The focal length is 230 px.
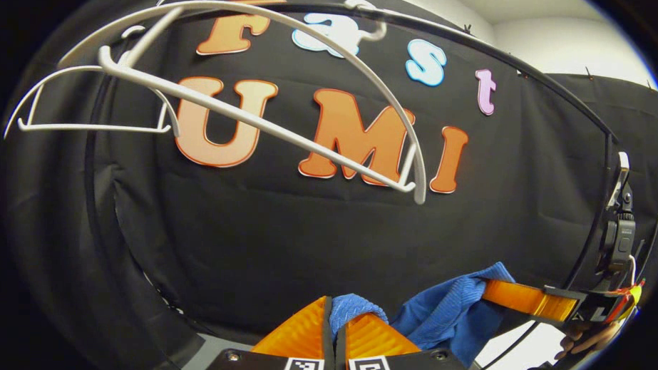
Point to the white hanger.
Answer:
(252,105)

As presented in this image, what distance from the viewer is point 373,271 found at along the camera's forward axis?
0.861 m

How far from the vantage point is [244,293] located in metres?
0.797

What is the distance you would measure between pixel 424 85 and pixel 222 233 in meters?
0.936

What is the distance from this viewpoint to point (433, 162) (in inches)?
30.67

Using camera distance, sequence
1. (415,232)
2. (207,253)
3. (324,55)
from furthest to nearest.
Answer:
(415,232) → (207,253) → (324,55)

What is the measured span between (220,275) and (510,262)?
4.439 ft

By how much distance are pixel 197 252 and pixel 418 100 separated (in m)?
1.022

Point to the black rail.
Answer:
[548, 80]

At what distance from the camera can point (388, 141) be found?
0.728 metres

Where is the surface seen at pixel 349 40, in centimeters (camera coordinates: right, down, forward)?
(6.5, -55.7, 62.4)

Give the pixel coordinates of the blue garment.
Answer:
[451, 305]

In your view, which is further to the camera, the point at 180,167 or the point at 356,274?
the point at 356,274

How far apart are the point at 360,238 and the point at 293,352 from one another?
0.761 meters

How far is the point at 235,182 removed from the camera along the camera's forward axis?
0.678 meters

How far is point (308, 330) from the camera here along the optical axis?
93 mm

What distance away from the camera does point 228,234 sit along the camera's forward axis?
71.9 centimetres

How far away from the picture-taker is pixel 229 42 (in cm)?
54.7

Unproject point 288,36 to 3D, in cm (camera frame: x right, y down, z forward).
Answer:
(-13.7, -55.0, 58.4)

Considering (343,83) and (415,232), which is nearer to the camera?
(343,83)
